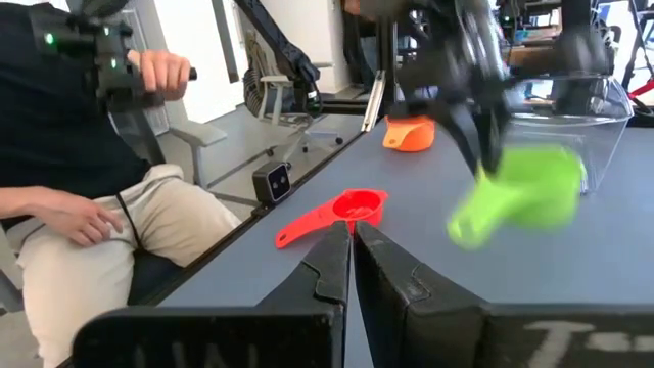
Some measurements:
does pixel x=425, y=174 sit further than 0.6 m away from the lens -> No
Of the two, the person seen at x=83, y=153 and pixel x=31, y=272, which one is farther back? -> person seen at x=83, y=153
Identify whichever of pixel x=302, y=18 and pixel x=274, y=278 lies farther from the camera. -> pixel x=302, y=18
